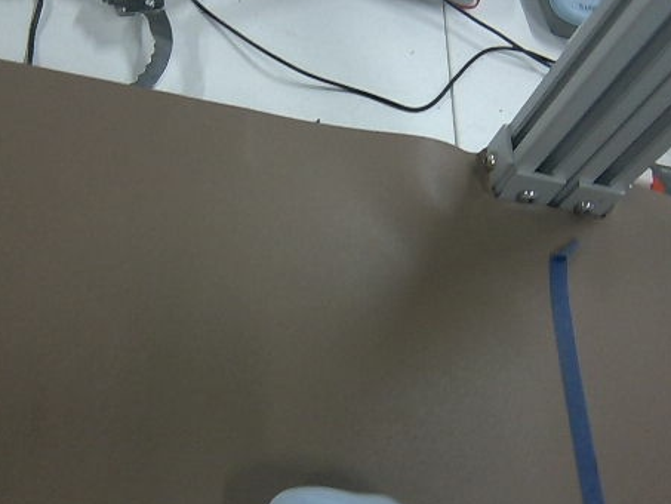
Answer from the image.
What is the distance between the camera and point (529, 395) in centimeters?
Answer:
About 30.5cm.
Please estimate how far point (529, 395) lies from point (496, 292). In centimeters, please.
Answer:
About 4.8cm.
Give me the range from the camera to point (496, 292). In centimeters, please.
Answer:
About 32.4cm.
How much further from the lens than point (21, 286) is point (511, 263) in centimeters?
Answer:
About 6.7cm.
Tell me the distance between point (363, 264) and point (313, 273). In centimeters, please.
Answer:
About 2.4cm.
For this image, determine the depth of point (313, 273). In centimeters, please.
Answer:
About 30.3cm.
